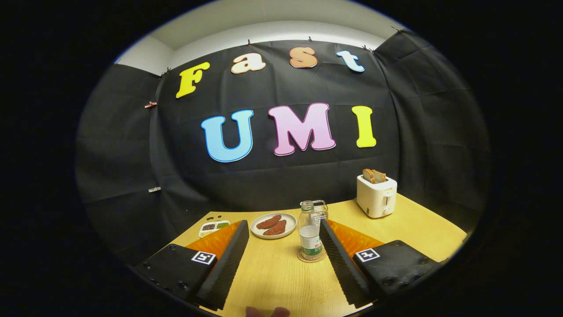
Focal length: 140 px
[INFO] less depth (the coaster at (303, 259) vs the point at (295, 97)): the coaster at (303, 259)
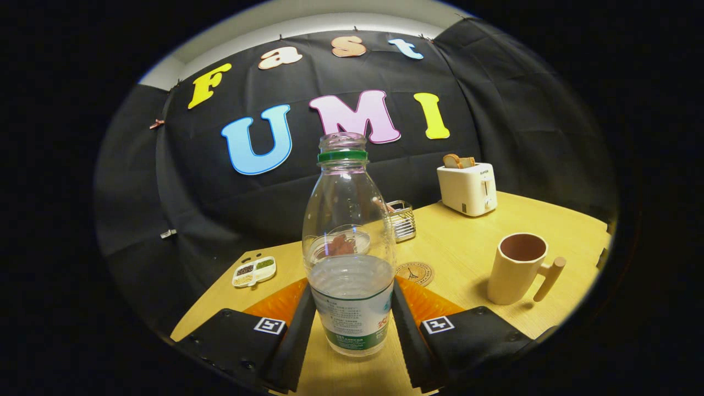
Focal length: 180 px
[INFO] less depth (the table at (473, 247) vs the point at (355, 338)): the point at (355, 338)
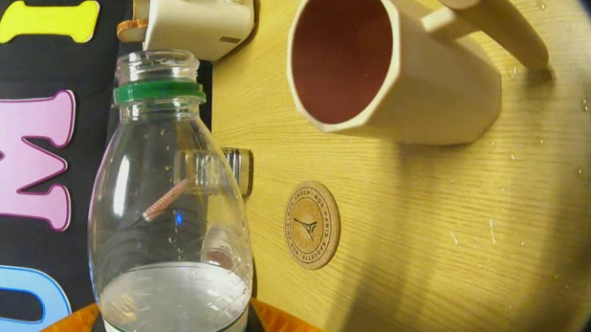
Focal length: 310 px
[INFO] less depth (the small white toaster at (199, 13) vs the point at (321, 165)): the point at (321, 165)
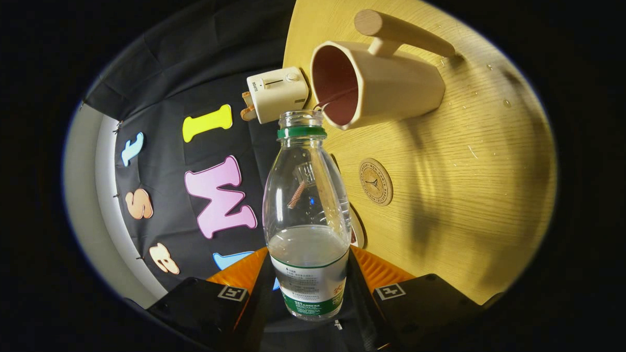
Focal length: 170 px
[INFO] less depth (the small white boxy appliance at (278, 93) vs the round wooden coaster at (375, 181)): the round wooden coaster
